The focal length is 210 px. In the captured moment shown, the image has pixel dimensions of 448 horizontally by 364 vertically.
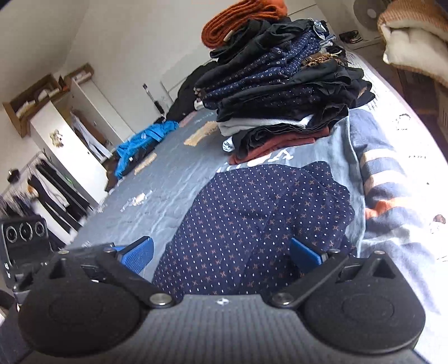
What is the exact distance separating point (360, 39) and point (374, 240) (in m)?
1.422

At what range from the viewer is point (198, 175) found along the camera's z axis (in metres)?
0.544

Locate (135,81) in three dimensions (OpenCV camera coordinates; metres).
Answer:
(-1.054, -1.310, 2.141)

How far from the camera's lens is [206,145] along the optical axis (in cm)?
71.7

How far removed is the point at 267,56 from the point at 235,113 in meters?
0.149

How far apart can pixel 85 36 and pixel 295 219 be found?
3.192 metres

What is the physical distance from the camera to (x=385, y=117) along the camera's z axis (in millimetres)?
303

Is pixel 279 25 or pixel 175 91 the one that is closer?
pixel 279 25

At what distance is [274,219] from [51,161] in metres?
2.915

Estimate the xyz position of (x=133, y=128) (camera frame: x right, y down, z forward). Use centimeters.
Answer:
(-129.0, -88.8, 274.8)

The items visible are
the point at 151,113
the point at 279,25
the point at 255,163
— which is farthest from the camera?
the point at 151,113

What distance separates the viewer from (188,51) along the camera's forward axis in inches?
65.11

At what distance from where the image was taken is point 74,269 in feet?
0.215

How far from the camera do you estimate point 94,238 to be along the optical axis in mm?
761

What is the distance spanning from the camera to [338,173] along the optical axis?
10.84 inches

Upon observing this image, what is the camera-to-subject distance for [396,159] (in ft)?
0.661

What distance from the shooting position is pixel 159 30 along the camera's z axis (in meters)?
1.557

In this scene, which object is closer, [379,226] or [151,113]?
[379,226]

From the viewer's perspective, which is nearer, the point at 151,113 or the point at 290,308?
the point at 290,308

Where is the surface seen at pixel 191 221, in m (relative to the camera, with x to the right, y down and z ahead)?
(-0.041, 0.043, 0.274)

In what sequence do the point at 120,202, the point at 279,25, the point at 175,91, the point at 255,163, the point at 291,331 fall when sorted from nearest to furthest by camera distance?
the point at 291,331
the point at 279,25
the point at 255,163
the point at 120,202
the point at 175,91

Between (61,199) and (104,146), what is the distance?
0.952 meters

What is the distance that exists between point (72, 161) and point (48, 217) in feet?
2.676
